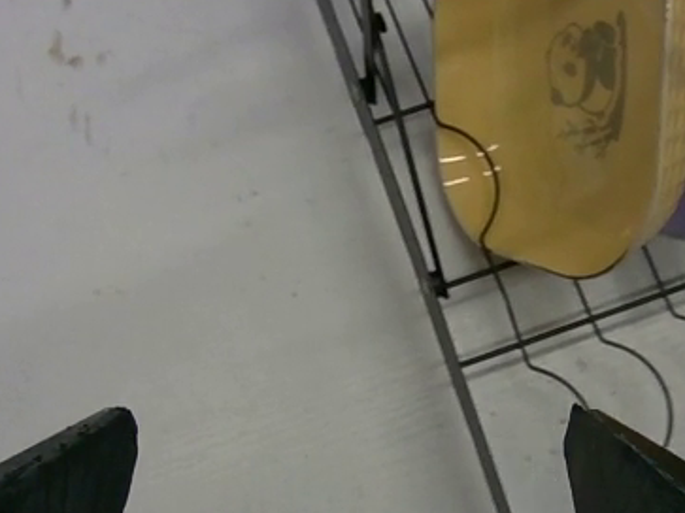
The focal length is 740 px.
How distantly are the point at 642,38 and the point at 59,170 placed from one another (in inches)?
11.71

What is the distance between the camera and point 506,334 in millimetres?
349

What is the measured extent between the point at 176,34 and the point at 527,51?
0.198 meters

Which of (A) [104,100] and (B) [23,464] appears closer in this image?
(B) [23,464]

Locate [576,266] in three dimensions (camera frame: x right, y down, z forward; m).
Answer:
(0.094, 0.004, 0.293)

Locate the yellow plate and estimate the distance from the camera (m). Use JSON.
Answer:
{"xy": [570, 70], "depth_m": 0.315}

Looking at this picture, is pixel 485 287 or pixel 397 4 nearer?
pixel 485 287

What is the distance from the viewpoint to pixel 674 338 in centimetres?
34.0

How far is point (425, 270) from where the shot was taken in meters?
0.363

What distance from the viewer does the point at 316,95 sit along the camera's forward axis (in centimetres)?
40.6

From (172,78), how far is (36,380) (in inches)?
6.94

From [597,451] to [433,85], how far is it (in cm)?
29.3

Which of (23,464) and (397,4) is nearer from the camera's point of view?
(23,464)

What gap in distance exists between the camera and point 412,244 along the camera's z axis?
37.1cm

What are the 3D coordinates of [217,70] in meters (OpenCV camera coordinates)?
(-0.067, -0.100, 0.417)

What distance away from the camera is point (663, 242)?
35.4 cm

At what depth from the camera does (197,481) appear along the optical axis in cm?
35.1

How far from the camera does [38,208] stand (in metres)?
0.404
